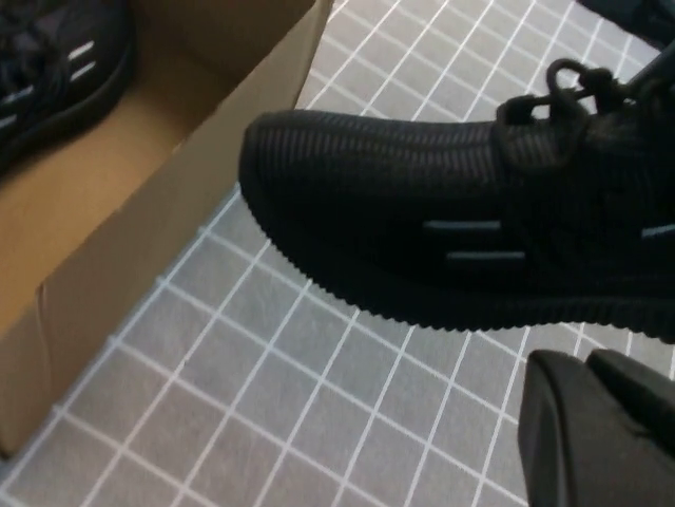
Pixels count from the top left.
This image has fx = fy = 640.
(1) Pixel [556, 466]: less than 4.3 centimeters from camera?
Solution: Nope.
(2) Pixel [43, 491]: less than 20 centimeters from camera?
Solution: Nope.
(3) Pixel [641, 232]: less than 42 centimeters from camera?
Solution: Yep.
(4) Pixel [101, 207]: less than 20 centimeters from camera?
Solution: Nope.
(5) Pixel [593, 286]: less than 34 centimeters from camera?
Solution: Yep.
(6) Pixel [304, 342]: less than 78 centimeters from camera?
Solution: Yep.
